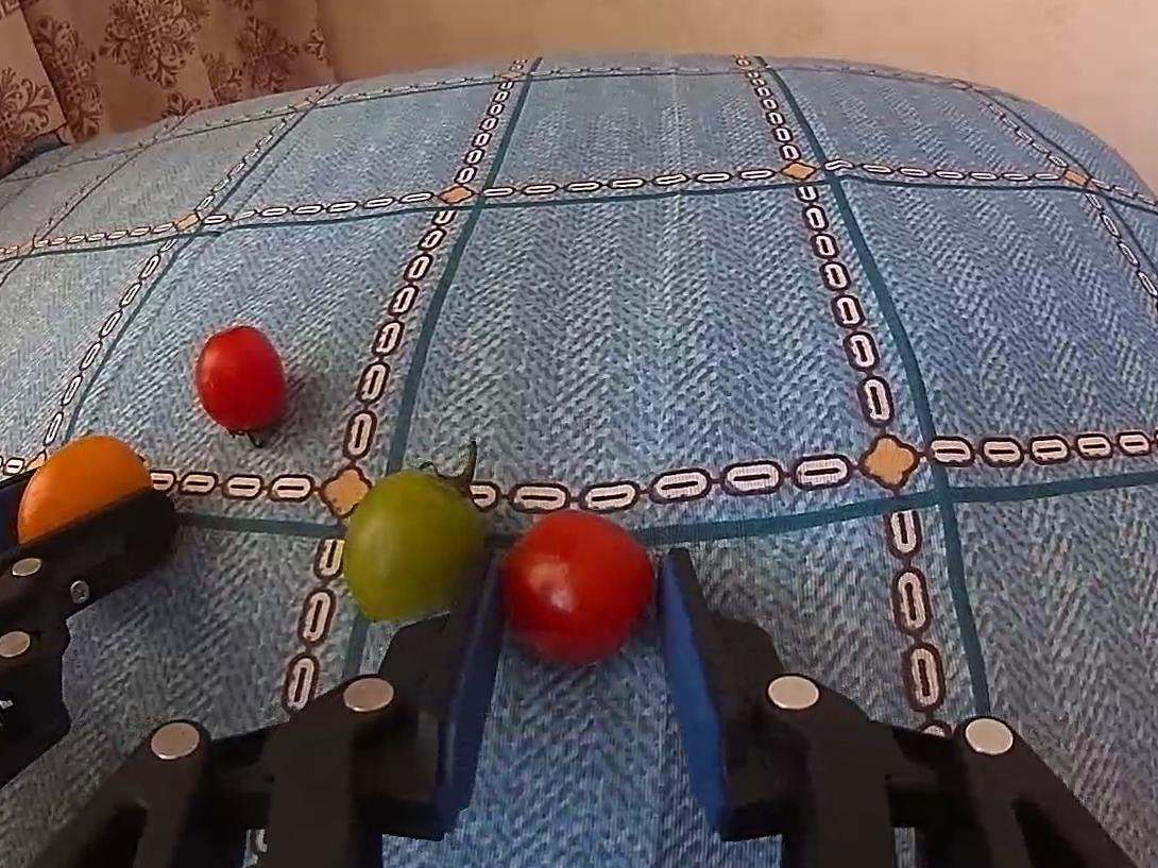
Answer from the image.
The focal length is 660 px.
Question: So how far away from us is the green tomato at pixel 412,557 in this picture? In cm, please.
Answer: 11.5 cm

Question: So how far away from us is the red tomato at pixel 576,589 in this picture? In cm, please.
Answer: 10.8 cm

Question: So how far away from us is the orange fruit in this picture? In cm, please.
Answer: 12.2 cm

